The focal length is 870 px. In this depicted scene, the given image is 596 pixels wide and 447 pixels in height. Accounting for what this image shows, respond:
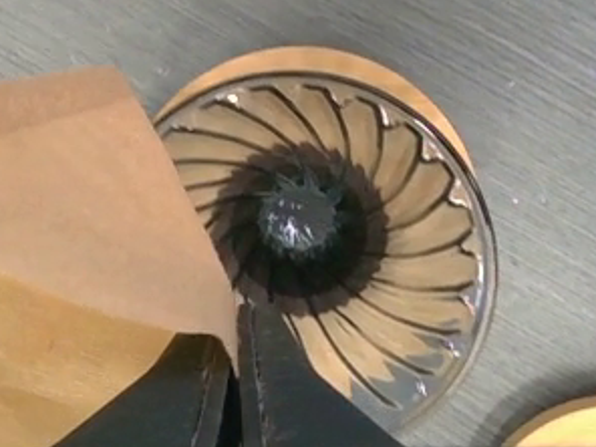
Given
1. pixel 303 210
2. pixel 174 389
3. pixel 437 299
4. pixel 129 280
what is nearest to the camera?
pixel 174 389

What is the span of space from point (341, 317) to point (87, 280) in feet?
0.47

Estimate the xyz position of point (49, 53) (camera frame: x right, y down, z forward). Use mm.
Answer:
(-113, -77, 388)

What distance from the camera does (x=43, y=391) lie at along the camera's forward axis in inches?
6.29

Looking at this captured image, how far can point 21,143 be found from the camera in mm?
164

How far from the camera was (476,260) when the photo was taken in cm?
24.3

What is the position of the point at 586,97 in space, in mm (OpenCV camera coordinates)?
(124, -54, 382)

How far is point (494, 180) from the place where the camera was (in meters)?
0.39

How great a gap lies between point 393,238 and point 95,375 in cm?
14.0

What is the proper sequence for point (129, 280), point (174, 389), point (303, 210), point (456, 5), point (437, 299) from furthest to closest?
point (456, 5), point (303, 210), point (437, 299), point (129, 280), point (174, 389)

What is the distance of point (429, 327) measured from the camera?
266mm

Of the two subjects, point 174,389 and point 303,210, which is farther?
point 303,210

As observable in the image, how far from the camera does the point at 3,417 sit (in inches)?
6.27

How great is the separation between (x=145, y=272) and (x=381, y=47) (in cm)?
25.3

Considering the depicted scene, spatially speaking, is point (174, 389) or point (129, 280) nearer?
point (174, 389)

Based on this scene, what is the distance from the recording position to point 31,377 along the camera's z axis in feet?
0.52

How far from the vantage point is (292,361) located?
112 mm

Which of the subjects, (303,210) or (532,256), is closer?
(303,210)

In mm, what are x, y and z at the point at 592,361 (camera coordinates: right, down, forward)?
(134, 63, 405)

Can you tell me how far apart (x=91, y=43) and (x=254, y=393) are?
31.6 cm

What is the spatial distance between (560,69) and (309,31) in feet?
0.36

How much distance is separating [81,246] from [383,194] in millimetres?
138

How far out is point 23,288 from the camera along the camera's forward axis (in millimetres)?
159
